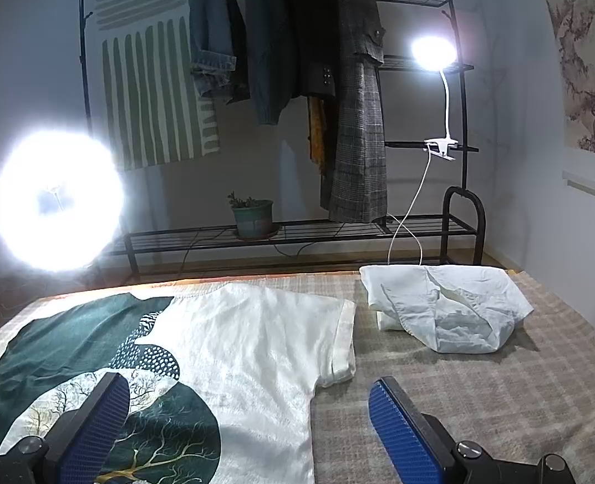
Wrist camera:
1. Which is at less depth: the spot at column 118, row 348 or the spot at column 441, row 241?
the spot at column 118, row 348
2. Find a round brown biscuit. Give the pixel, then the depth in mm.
can't see any round brown biscuit
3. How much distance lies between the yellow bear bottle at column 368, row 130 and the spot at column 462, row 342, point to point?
not in this picture
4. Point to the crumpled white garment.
column 448, row 306
